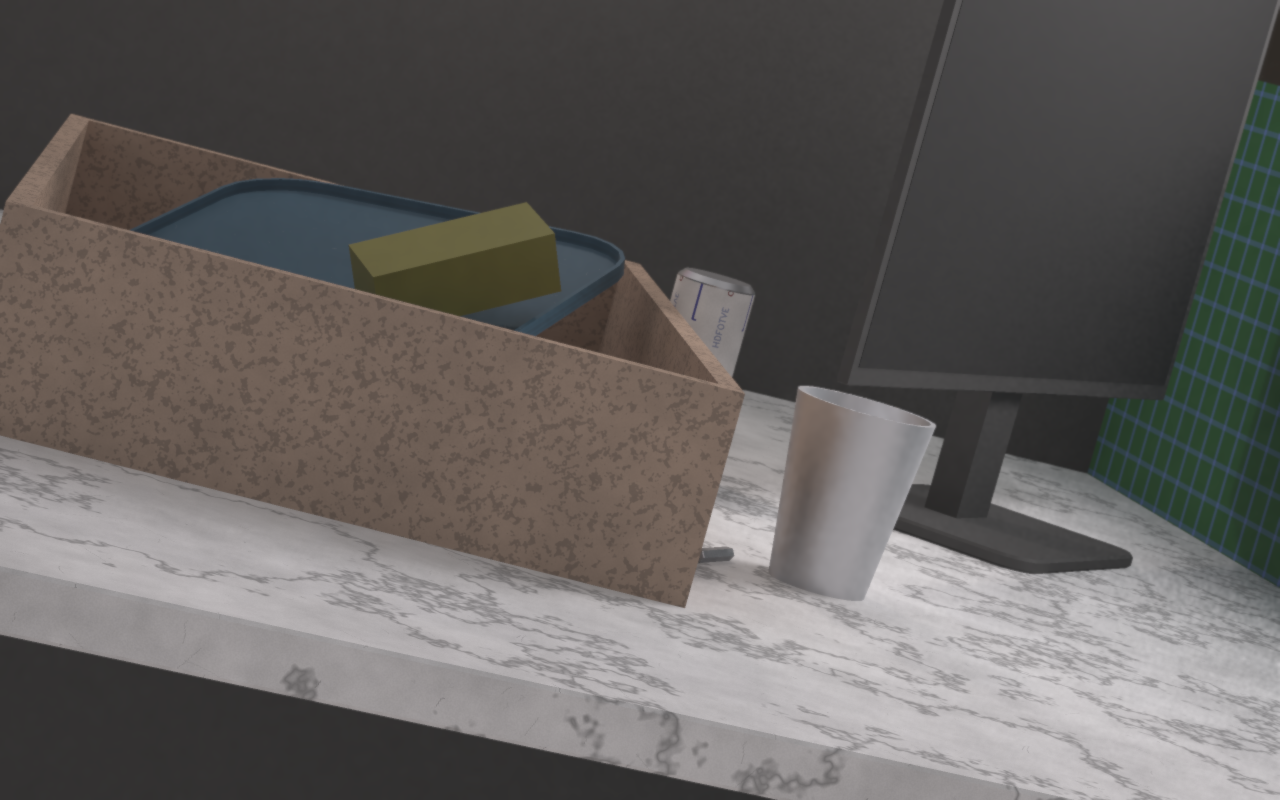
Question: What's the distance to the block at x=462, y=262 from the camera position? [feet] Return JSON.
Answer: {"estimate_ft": 7.2}

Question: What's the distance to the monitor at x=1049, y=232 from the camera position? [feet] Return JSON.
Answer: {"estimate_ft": 8.4}

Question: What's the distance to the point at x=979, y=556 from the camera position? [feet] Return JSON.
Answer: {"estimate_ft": 8.2}

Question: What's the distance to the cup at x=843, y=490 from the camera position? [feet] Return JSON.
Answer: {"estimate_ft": 7.1}

